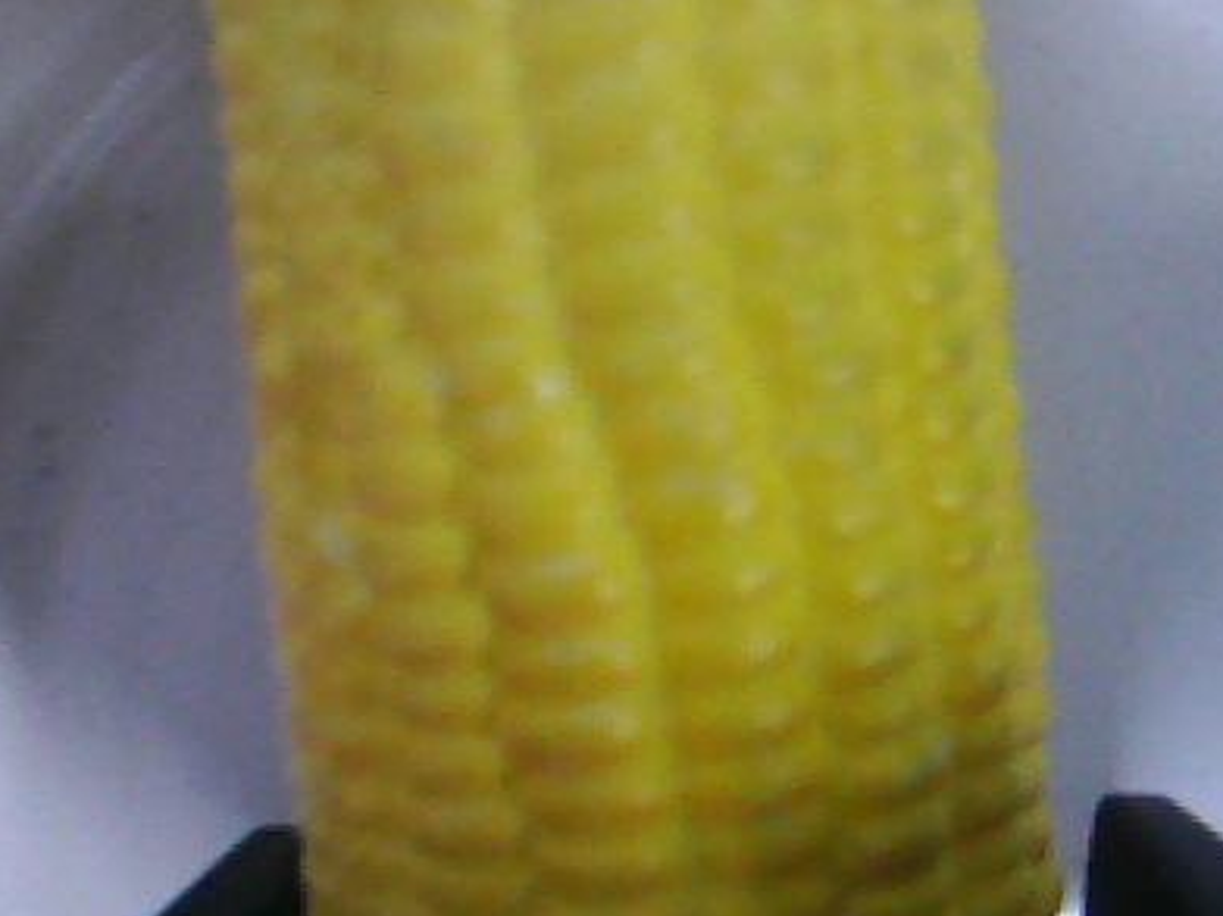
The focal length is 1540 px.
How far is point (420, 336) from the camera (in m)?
0.085
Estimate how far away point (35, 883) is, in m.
0.137
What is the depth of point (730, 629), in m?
0.084
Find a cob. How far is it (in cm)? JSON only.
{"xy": [652, 654], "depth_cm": 8.4}
